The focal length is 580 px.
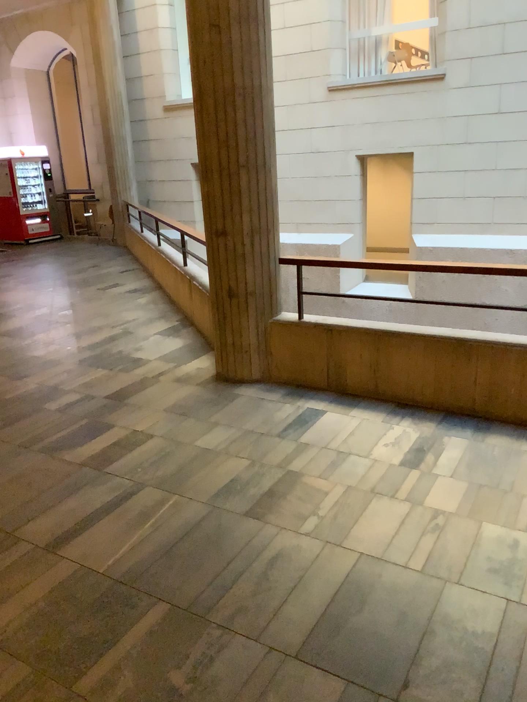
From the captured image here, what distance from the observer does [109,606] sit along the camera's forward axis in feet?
7.23

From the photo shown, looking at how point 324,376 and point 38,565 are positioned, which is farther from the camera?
point 324,376

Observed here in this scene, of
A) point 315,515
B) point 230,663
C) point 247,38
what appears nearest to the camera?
point 230,663

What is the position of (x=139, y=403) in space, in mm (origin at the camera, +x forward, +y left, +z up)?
(4031, 847, -415)

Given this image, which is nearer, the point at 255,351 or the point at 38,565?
the point at 38,565

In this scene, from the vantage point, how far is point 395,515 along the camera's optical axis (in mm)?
2654

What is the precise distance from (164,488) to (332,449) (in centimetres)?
96

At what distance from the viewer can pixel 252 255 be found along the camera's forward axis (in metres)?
4.09

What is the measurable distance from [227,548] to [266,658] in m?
0.61

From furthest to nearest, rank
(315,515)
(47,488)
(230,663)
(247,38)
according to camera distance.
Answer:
(247,38)
(47,488)
(315,515)
(230,663)

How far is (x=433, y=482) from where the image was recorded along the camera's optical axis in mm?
2900

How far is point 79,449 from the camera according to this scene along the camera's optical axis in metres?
3.42

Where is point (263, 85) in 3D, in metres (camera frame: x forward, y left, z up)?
(3.82, -0.01, 1.70)

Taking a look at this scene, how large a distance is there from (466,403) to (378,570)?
5.35ft

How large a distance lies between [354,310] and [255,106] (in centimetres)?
155

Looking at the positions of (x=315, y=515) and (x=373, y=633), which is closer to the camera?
(x=373, y=633)

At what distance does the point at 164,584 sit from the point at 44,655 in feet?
1.61

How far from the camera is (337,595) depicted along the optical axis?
86.6 inches

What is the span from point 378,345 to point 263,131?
1.64m

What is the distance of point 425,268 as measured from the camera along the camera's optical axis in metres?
3.57

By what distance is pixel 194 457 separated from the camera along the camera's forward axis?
3285 mm

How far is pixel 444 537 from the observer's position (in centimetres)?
248

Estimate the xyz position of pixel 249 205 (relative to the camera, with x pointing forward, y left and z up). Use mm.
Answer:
(3988, 86, 943)
